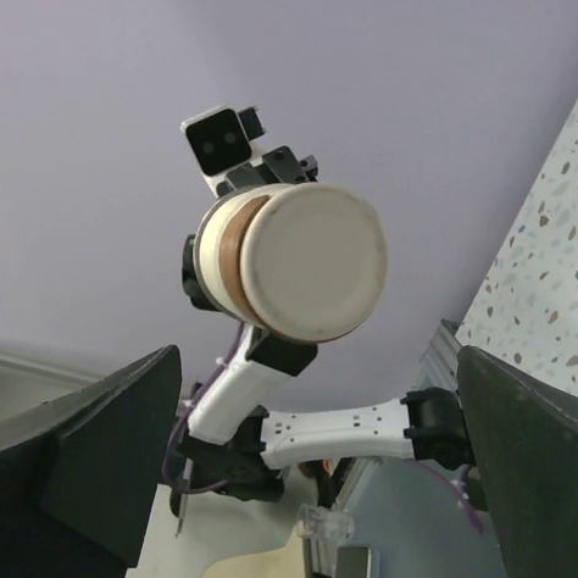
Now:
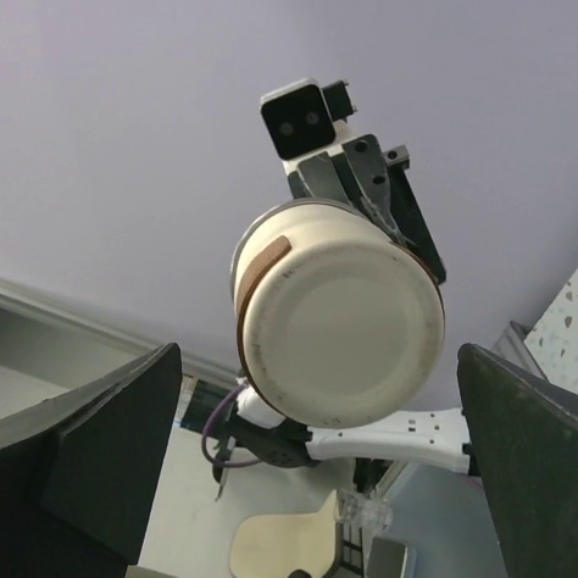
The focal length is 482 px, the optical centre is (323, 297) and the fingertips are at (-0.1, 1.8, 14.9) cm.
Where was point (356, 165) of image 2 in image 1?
[278, 170]
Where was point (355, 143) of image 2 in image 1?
[273, 153]
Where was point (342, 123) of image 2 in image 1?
[255, 142]
